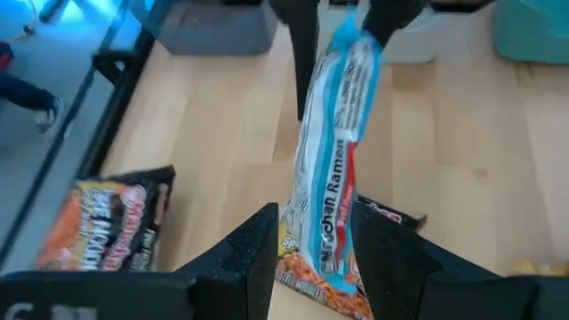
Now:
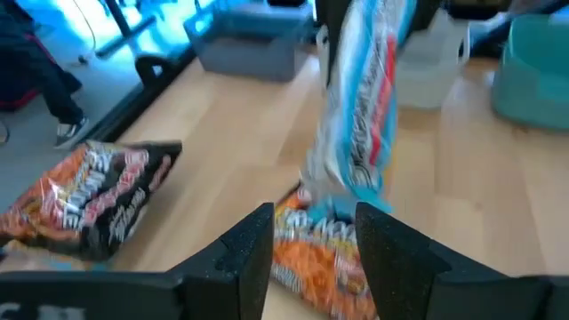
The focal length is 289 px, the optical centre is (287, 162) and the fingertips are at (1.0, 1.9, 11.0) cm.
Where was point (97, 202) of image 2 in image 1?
[112, 257]
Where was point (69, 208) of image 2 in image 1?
[88, 269]
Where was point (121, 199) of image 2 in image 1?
[133, 244]
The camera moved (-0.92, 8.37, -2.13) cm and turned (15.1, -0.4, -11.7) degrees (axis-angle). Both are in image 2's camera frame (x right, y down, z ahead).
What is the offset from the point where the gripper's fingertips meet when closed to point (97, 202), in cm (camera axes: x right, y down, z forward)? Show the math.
Match in image 1: (112, 257)
Lens distortion: small
Corrected for the turn = (112, 257) rotated by (-15.1, 0.4, 11.7) degrees = (69, 306)
Shift in y = 306 - 202 = 104 px
Pixels from centre = 306 - 162 = 144 px
Depth = (focal length × move down - pixels from centre × move ahead) / shift = (289 × 8.37 - 144 × (-2.13)) / 104 = (2418.93 - (-306.72)) / 104 = 2725.65 / 104 = 26.2 cm
Right of the camera ≈ -17.4 cm
Down from the camera ≈ 3.6 cm
Offset = (right, down, depth) - fingertips = (-17.4, 3.6, 26.2) - (1.0, 1.9, 11.0) = (-18.4, 1.7, 15.2) cm
Between the fingers? no
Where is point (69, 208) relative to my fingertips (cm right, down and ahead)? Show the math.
Match in image 1: (88, 269)
Lens distortion: small
Corrected for the turn = (88, 269) rotated by (-15.1, 0.4, 11.7) degrees = (38, 315)
Shift in y = 315 - 208 = 107 px
Pixels from centre = 315 - 162 = 153 px
Depth = (focal length × move down - pixels from centre × move ahead) / shift = (289 × 8.37 - 153 × (-2.13)) / 107 = (2418.93 - (-325.89)) / 107 = 2744.82 / 107 = 25.7 cm
Right of the camera ≈ -19.6 cm
Down from the camera ≈ 4.1 cm
Offset = (right, down, depth) - fingertips = (-19.6, 4.1, 25.7) - (1.0, 1.9, 11.0) = (-20.6, 2.2, 14.7) cm
Between the fingers? no
